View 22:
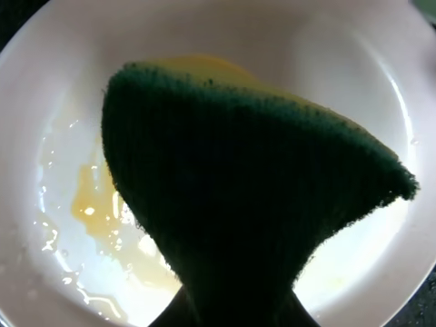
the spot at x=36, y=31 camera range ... 95 mm
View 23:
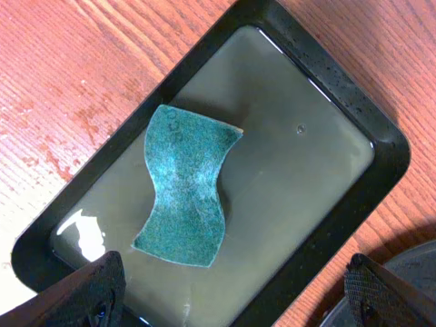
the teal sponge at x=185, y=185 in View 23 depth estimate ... 227 mm
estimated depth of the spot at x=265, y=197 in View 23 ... 263 mm
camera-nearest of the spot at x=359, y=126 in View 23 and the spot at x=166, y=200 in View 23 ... the spot at x=166, y=200 in View 23
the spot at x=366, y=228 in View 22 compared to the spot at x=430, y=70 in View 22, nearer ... the spot at x=430, y=70 in View 22
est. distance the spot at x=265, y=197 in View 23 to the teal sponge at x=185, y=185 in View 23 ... 78 mm
